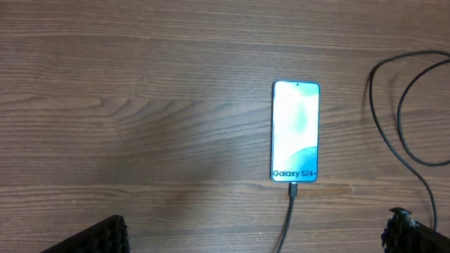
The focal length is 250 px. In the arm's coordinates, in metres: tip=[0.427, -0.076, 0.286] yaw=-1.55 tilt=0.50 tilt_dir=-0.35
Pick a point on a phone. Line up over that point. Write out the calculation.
Phone: pixel (296, 94)
Going straight down, the gripper lands at: (211, 163)
Offset right in the image ≈ 0.129 m
Offset up in the image ≈ 0.107 m
Image right, in the arm's axes = (cos(yaw), sin(yaw)) = (cos(-1.55), sin(-1.55)) = (0.021, -1.000)
Image up, in the arm's axes = (-sin(yaw), cos(yaw)) = (1.000, 0.021)
Move = offset right × image right + offset up × image up = 0.129 × (0.021, -1.000) + 0.107 × (1.000, 0.021) = (0.110, -0.127) m
Target = tip + move = (0.427, -0.076) + (0.110, -0.127) = (0.537, -0.203) m
Distance to move = √(0.110² + (-0.127)²) = 0.168 m
Lined up before the move (within 0.02 m)? 0.168 ≥ 0.02, so no
